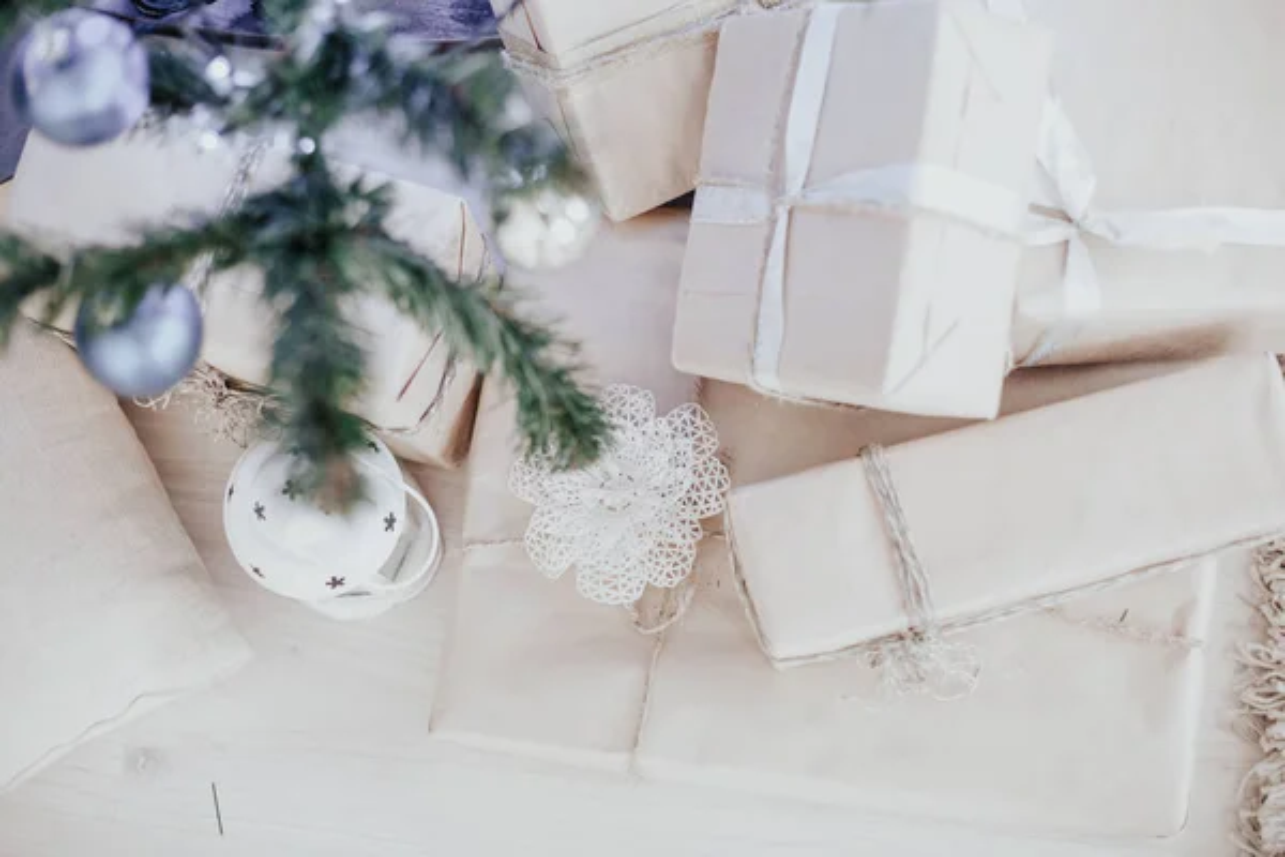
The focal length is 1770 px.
Query: Looking at the white lace doily seen at x=626, y=500, how wide is it in m? Digits only.
Result: 0.116
Query: How far should the jaws open to grab the small white bell ornament seen at x=330, y=540 in m? Digits only.
Result: 0.111
Query: Checking: how far is the white lace doily seen at x=626, y=500 from my camera right now in m? Digits only.
Result: 0.923
Query: Can I get the width of the hanging bauble seen at x=80, y=78 in m? Digits only.
Result: 0.051
Query: From the camera, how far is the kraft paper gift box seen at x=605, y=660 in m? Digits only.
Result: 0.950
